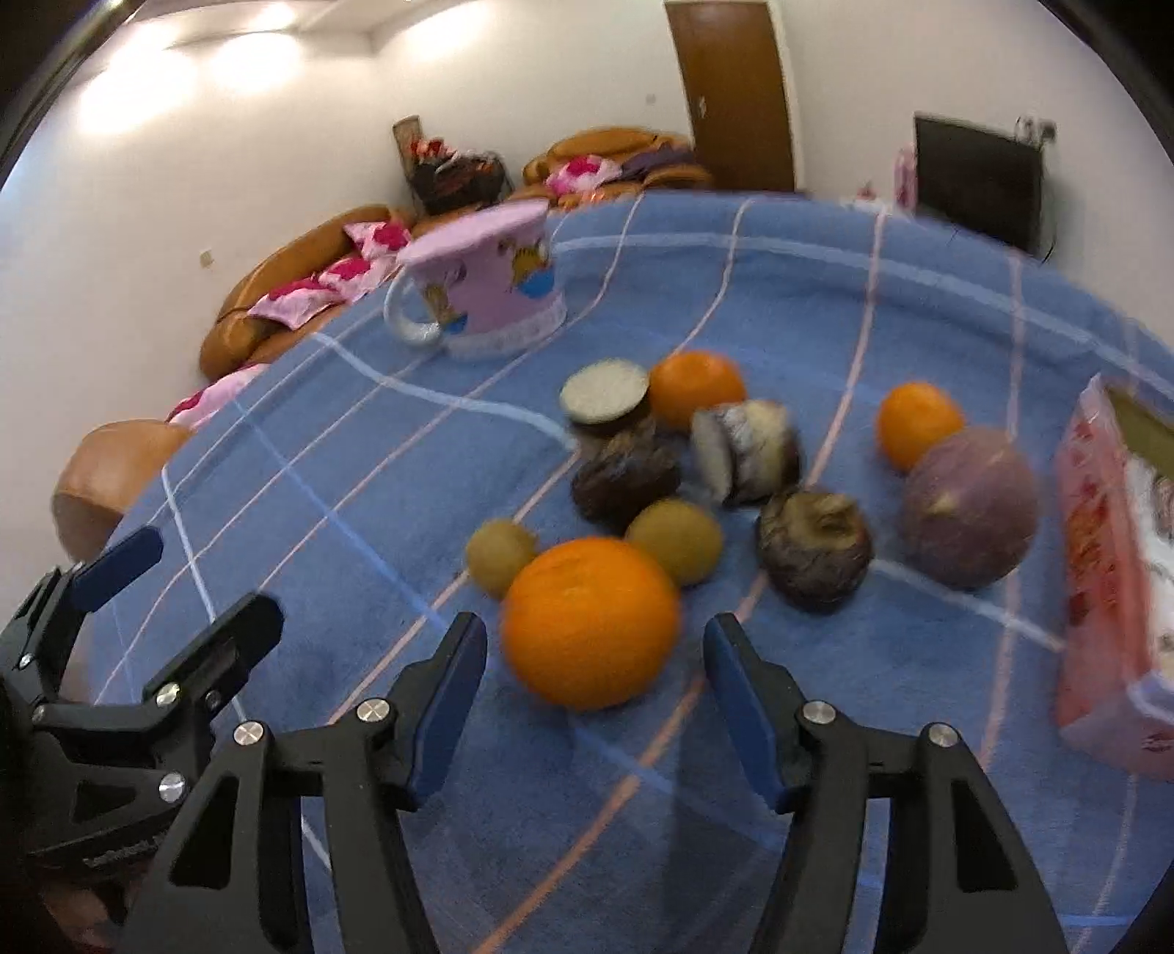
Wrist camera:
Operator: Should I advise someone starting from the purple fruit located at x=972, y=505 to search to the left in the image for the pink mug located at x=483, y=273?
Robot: yes
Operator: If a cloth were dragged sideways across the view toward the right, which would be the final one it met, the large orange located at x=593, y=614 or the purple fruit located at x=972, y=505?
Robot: the purple fruit
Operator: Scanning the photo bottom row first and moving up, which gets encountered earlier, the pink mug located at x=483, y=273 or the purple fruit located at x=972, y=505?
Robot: the purple fruit
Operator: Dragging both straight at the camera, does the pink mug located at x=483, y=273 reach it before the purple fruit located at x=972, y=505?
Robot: no
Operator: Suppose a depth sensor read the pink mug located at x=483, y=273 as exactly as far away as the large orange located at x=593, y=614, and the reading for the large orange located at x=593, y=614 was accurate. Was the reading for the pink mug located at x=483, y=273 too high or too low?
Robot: too low
